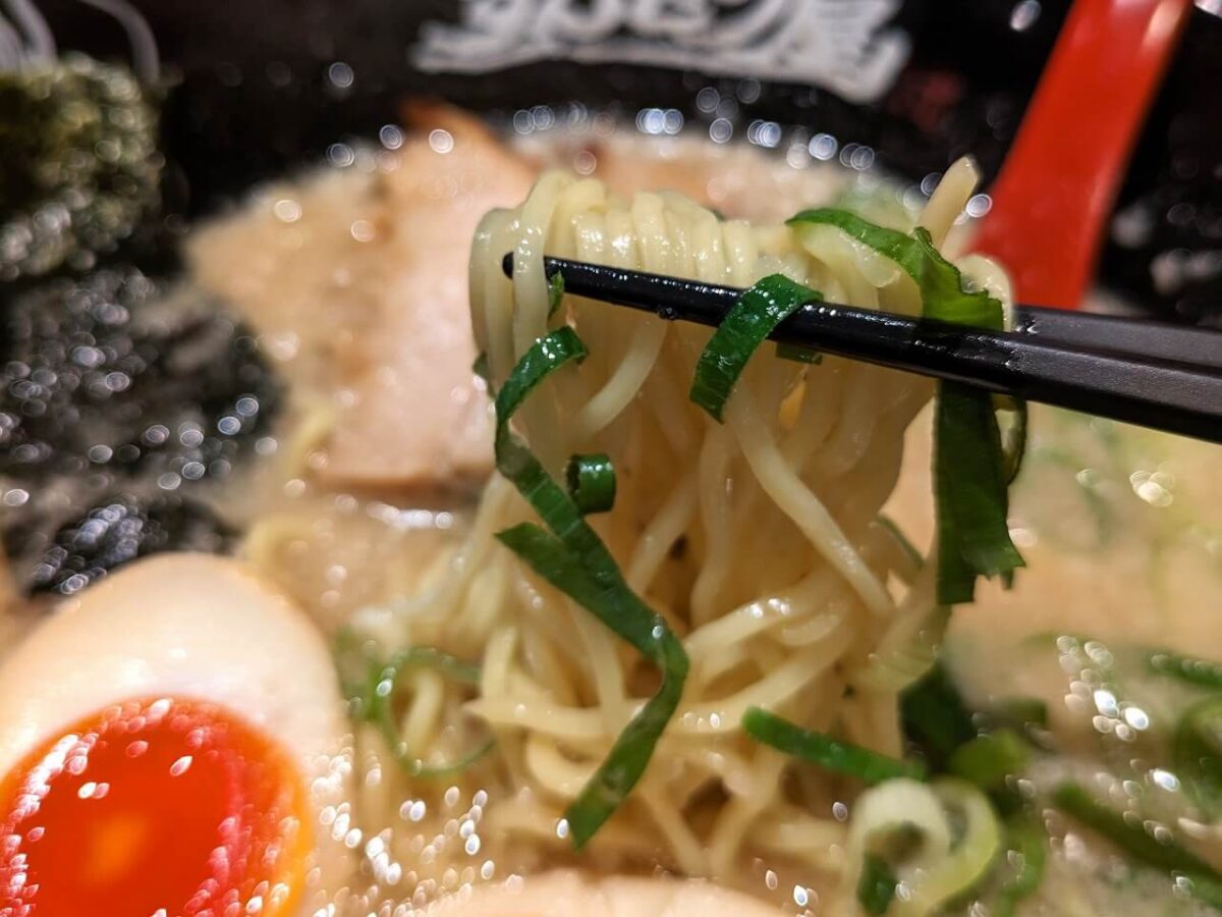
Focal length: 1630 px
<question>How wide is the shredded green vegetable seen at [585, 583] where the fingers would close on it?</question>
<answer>6 millimeters</answer>
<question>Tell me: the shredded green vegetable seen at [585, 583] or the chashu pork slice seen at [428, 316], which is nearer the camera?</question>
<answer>the shredded green vegetable</answer>
